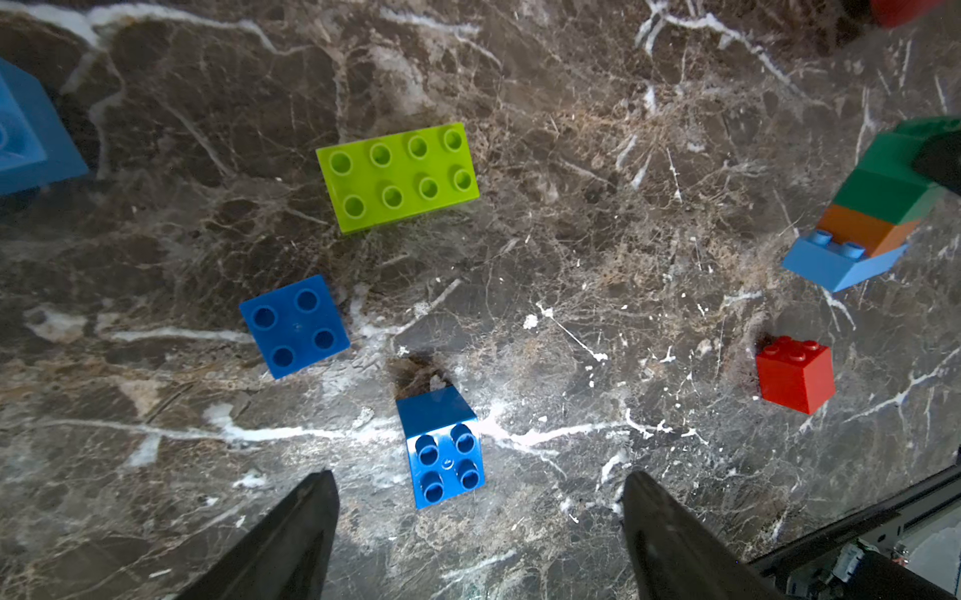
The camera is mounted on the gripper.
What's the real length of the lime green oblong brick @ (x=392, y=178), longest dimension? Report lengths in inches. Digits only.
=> 2.5
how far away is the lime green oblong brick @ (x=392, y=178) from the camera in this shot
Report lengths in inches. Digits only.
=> 5.7
